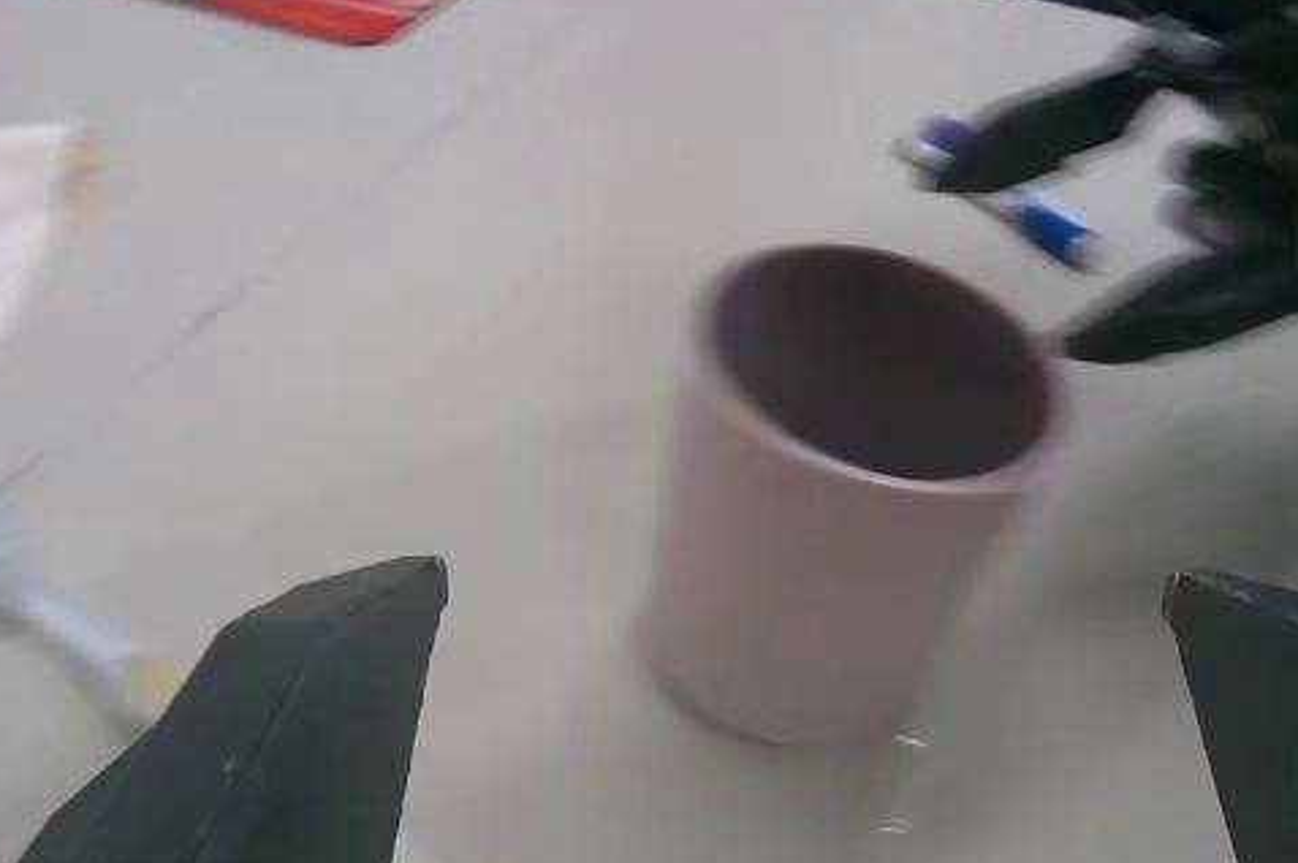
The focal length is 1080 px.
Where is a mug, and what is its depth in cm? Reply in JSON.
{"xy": [848, 489], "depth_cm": 18.9}
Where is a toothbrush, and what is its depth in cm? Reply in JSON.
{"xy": [142, 693], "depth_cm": 23.3}
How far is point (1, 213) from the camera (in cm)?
36.5
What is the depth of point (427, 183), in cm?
40.2
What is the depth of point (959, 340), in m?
0.226
